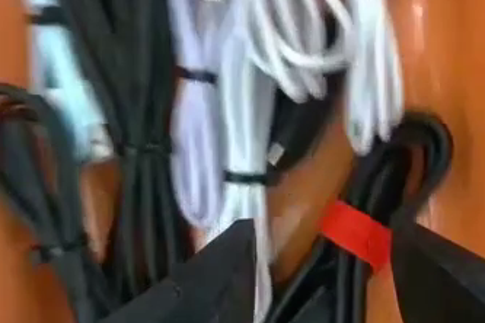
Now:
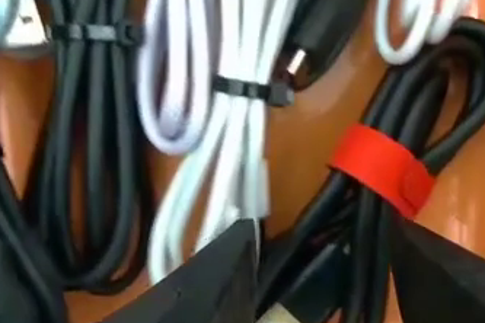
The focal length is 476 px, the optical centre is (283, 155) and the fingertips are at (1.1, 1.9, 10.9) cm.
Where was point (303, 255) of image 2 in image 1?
[301, 295]
